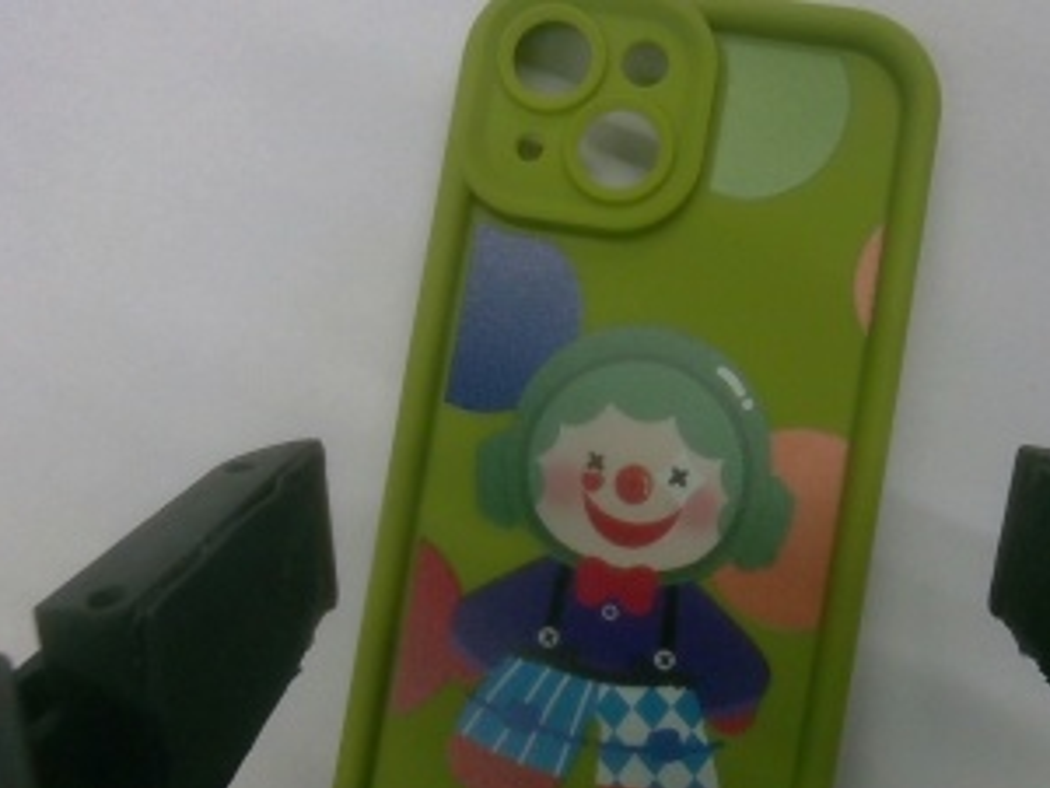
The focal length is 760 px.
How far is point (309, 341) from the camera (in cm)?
13.6
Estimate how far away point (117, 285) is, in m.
0.140
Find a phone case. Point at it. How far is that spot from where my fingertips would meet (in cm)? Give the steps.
Where the fingertips would meet: at (650, 464), depth ≈ 11.2 cm
Phone case: at (610, 635), depth ≈ 11.8 cm
Forward = object depth − fingertip depth = 11.8 − 11.2 = 0.6 cm
Right of the fingertips ≈ -0.6 cm
Down from the fingertips ≈ 2.7 cm
Distance = √(forward² + right² + down²) = √(0.6² + (-0.6)² + 2.7²) = 2.8 cm
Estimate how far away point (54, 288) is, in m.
0.141
